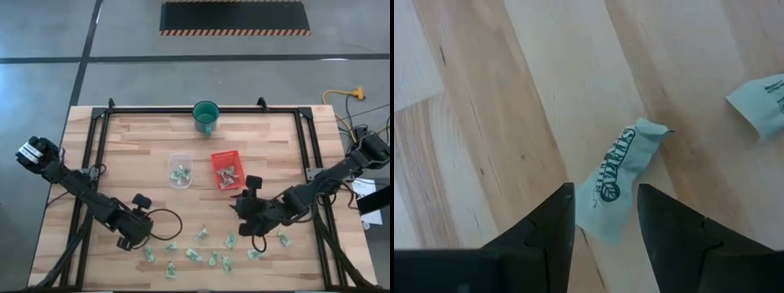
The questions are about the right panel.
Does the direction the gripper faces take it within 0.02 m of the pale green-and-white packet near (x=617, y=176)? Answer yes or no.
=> yes
